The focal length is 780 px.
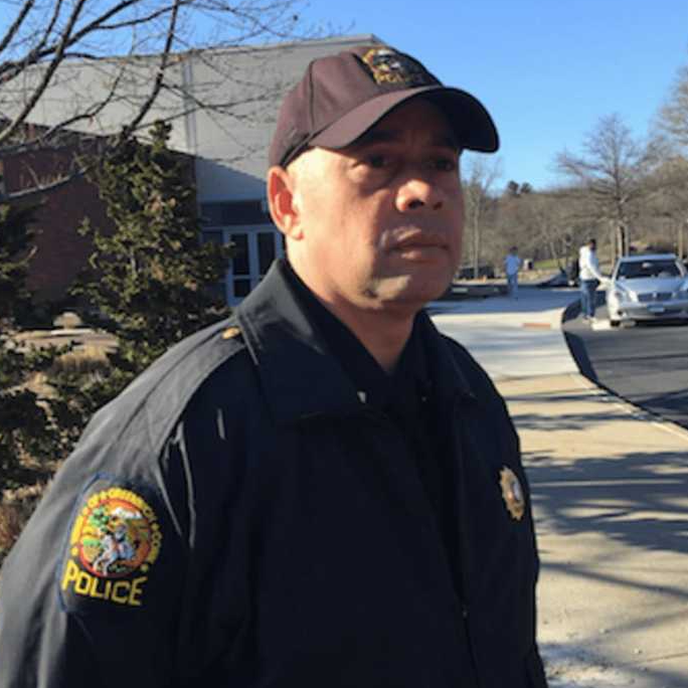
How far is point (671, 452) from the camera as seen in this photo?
20.7 ft

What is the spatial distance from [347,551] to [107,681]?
399 millimetres

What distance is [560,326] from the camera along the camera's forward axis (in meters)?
16.9

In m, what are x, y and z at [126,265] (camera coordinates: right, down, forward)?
(-1.82, -0.66, 6.49)

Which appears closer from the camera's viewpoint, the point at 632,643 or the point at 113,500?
the point at 113,500

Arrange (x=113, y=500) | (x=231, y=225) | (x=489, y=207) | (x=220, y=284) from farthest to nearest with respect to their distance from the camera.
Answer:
(x=489, y=207), (x=231, y=225), (x=220, y=284), (x=113, y=500)

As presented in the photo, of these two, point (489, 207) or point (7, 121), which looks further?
point (489, 207)

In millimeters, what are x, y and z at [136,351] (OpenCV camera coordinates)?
(-1581, 57, 5924)

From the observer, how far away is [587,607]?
147 inches

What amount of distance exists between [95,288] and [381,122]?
492cm

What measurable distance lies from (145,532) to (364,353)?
52 centimetres

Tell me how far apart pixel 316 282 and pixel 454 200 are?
0.30 m

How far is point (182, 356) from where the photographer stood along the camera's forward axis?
52.6 inches

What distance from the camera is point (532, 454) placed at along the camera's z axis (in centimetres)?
648

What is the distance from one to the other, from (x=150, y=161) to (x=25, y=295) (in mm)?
1493

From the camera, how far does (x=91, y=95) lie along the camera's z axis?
5530mm

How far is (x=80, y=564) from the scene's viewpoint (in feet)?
3.73

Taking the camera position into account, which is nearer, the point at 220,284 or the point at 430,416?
the point at 430,416

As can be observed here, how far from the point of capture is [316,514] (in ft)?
4.03

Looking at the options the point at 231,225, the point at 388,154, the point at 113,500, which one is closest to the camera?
the point at 113,500

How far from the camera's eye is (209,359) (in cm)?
129

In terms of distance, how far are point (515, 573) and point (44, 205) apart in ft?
15.1

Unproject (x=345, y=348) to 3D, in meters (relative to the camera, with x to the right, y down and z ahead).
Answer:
(0.00, 0.01, 1.45)
